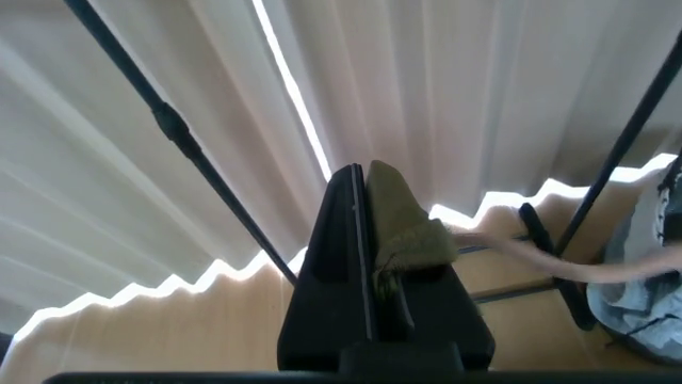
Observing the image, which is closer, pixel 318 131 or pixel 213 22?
pixel 213 22

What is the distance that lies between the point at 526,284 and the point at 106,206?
1204 millimetres

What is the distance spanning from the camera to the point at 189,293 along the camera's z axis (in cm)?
131.2

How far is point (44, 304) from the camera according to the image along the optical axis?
1.21 metres

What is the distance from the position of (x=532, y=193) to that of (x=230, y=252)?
1008 millimetres

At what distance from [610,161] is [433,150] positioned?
366mm

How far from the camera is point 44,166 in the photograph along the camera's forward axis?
2.530 feet

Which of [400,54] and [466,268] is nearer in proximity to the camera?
[400,54]

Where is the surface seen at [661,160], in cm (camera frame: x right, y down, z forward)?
(95.8, -9.8, 101.6)

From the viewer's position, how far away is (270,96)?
0.67 m

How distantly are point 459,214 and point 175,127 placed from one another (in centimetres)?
93.6

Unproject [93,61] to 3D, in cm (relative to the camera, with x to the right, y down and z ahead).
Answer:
(-42.3, -23.0, 60.0)

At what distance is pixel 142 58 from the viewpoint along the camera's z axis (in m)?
0.58

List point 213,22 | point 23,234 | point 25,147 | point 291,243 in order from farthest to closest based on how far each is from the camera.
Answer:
point 291,243 → point 23,234 → point 25,147 → point 213,22

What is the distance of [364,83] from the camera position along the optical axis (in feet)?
2.36

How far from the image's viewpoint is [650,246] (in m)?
0.58

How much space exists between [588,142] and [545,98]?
0.25 metres

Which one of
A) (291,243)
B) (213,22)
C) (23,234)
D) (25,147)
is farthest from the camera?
(291,243)

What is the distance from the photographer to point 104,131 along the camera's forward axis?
2.290 feet

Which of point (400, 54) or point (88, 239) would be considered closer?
point (400, 54)

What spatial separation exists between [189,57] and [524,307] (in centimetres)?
105.1

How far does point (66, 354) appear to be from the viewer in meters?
1.29

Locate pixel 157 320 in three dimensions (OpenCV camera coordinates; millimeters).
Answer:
(-665, 470, 1283)
